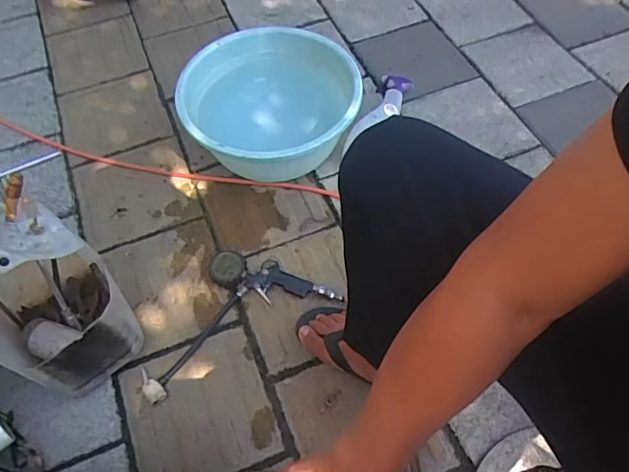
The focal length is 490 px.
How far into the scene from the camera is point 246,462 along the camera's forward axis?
31.14 inches

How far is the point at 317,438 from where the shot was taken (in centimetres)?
80.5

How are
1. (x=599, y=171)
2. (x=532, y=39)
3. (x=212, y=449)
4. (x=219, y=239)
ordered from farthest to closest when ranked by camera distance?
(x=532, y=39) → (x=219, y=239) → (x=212, y=449) → (x=599, y=171)

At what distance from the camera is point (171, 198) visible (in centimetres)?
102.2

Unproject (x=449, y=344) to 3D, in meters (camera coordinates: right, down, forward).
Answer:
(0.100, 0.081, 0.365)

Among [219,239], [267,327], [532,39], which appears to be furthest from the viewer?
[532,39]

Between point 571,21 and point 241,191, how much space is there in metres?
0.968

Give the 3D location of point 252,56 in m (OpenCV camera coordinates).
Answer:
(-0.129, -0.374, 1.027)

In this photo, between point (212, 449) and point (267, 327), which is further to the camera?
point (267, 327)

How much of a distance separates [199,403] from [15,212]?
41.5cm

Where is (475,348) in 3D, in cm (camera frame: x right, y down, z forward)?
(11.9, 8.3, 36.1)

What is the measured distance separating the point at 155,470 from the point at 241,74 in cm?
75.7

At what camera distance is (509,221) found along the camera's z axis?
0.342 m

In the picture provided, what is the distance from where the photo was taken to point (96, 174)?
105.8 cm

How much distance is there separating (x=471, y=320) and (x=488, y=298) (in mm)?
22

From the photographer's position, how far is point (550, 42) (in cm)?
123.7

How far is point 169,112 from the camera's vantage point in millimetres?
1139

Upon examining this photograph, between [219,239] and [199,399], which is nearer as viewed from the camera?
[199,399]

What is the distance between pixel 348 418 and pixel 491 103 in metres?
0.772

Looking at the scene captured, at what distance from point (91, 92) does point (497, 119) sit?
3.088ft

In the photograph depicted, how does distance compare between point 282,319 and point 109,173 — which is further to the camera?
point 109,173

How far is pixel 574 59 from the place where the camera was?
47.60 inches

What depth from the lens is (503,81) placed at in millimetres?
1180
